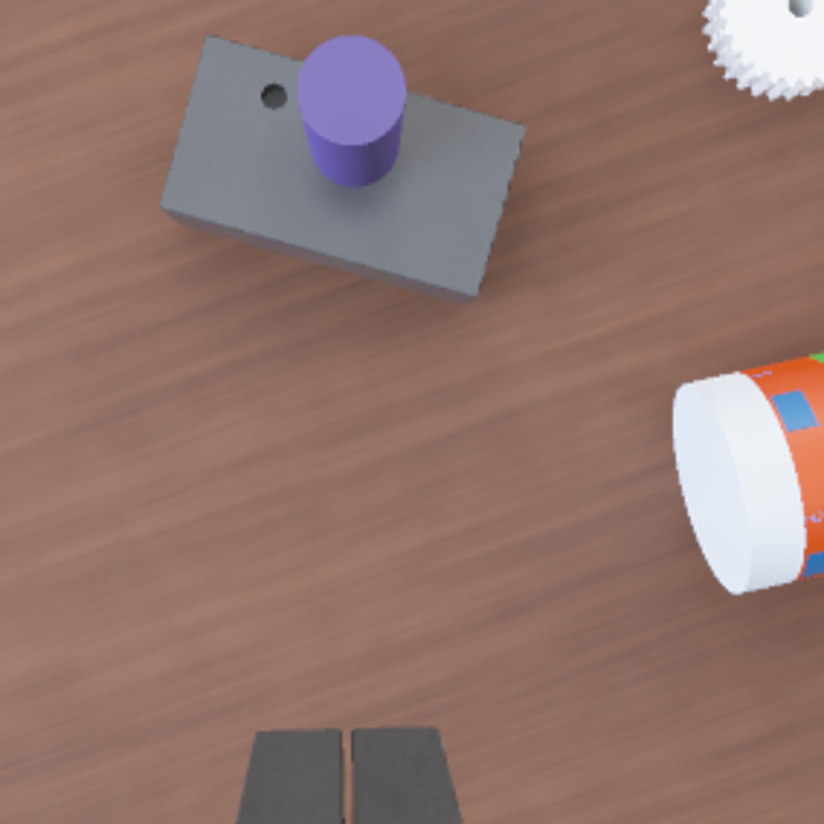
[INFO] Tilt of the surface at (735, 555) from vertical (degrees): 0°
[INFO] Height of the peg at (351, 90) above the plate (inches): 2 in
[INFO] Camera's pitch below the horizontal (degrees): 87°
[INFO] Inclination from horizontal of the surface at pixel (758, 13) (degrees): 0°
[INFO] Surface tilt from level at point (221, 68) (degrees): 0°
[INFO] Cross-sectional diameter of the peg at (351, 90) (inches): 1 in
